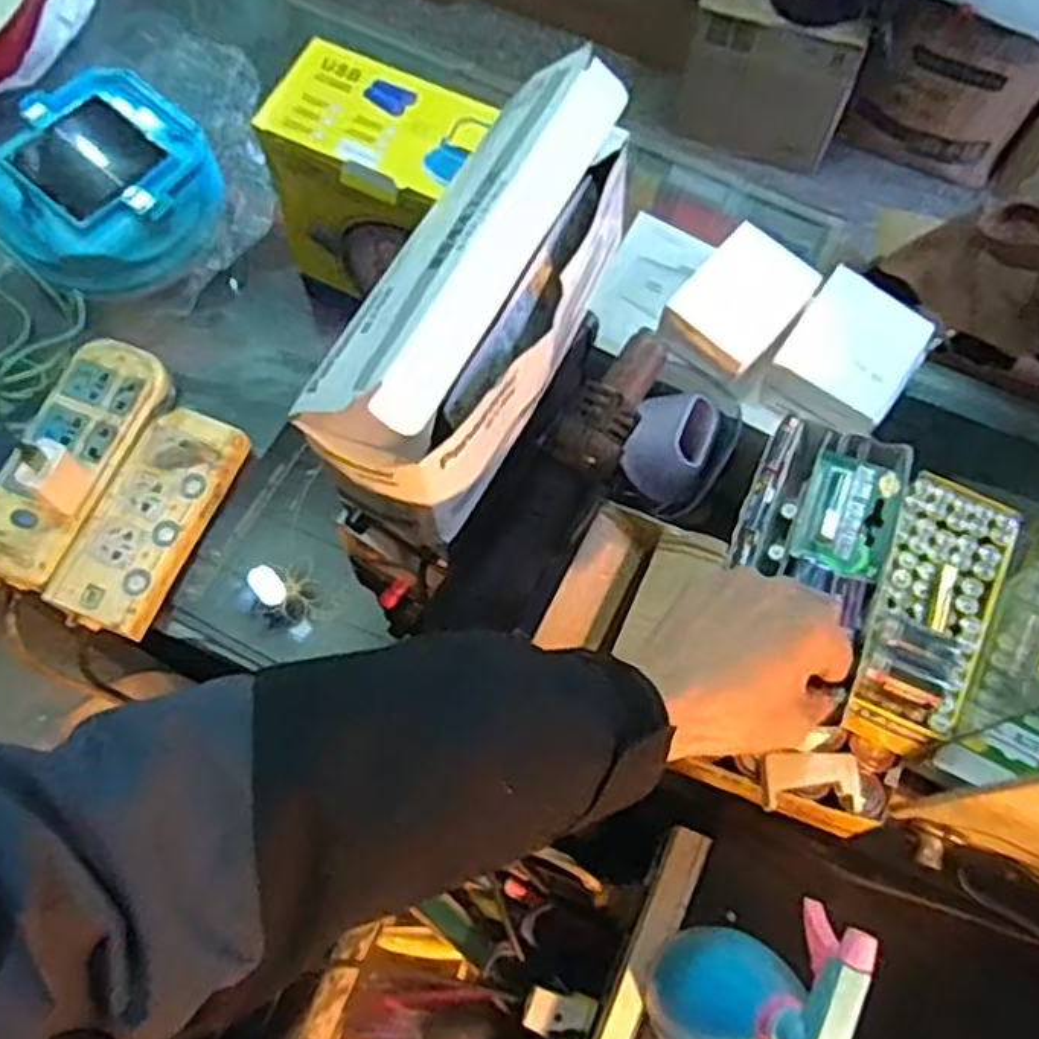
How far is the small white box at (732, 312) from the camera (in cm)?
62.6
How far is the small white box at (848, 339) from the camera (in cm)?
63.0
